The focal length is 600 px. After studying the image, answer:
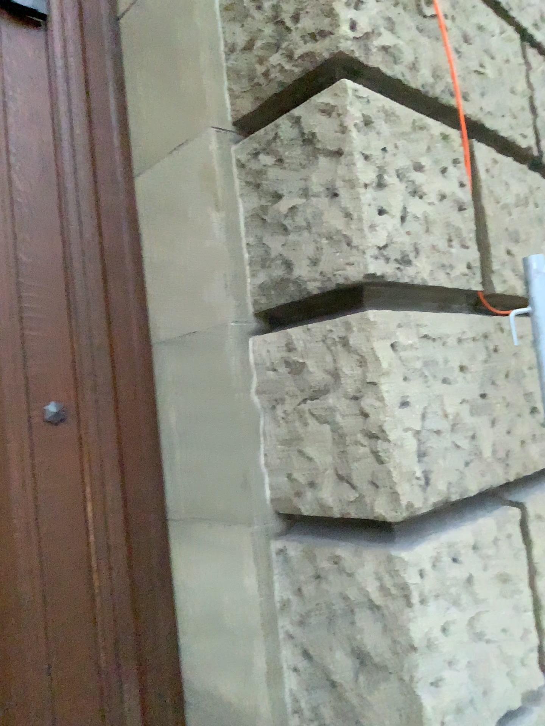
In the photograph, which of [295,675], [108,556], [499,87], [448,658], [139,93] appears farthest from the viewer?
[499,87]

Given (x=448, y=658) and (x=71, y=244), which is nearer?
(x=448, y=658)

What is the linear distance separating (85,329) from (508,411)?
1.19 metres

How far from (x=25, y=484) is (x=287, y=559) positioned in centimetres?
68

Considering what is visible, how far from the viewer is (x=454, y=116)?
1.71 meters

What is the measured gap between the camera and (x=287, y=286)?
1.43 m

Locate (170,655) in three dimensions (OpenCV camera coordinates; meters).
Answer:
(-0.28, 0.82, 1.65)

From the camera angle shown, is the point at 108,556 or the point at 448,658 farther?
the point at 108,556

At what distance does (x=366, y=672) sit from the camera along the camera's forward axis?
1.28 metres

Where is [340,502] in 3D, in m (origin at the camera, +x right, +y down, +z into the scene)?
(0.15, 0.32, 1.31)

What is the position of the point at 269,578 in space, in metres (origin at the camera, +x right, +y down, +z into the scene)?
(0.00, 0.55, 1.47)

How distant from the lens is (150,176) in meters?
1.73

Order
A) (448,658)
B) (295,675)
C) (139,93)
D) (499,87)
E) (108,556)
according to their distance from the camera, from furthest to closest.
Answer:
(499,87), (139,93), (108,556), (295,675), (448,658)

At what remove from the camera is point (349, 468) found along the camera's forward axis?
1.29m

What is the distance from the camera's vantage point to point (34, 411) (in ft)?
5.18

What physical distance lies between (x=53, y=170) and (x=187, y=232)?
1.47 feet

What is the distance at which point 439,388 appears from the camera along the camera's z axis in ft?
4.70

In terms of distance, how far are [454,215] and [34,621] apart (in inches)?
59.3

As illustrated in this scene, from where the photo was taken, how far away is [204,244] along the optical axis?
156cm

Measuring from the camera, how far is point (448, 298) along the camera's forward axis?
1.67 m

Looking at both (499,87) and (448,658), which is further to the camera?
(499,87)

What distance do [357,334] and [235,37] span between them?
864mm

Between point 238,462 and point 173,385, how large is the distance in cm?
32
